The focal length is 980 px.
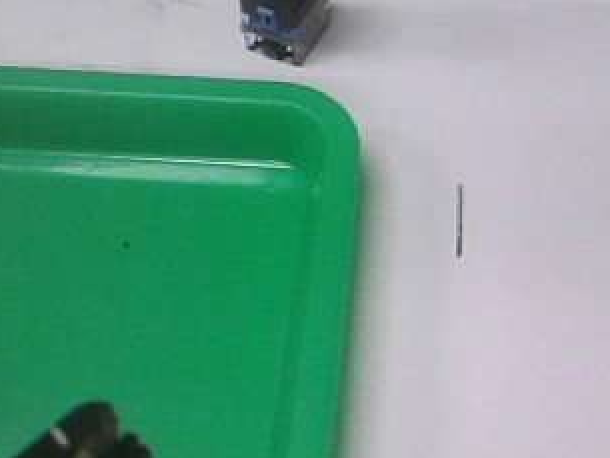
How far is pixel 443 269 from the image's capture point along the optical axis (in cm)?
39.6

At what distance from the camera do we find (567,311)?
382mm

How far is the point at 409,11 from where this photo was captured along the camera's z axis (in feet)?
1.599

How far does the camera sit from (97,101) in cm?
42.3

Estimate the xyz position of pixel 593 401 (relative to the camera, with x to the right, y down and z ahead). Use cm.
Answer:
(10.6, 6.4, 35.9)

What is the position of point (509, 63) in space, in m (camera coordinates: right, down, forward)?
(0.098, -0.080, 0.463)

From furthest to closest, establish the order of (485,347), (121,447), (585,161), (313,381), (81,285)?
(585,161), (81,285), (485,347), (313,381), (121,447)

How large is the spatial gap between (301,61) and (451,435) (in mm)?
199

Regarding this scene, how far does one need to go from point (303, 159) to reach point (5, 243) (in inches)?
4.92

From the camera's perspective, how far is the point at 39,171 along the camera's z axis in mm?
436

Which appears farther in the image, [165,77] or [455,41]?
[455,41]

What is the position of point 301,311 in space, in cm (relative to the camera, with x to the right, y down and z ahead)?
(-0.1, 3.0, 36.2)

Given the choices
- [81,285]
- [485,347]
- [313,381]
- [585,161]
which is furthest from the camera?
[585,161]

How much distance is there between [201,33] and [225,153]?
0.084 metres

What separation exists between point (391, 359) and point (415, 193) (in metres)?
0.081

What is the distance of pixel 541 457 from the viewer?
1.139ft

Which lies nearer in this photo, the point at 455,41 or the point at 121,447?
the point at 121,447

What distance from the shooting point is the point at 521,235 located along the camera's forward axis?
404 millimetres

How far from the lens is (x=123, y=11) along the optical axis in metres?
0.496

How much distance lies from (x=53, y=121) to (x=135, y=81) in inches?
1.54

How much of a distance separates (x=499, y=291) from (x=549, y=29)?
0.516 ft

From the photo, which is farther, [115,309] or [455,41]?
[455,41]

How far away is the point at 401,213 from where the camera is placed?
413 millimetres
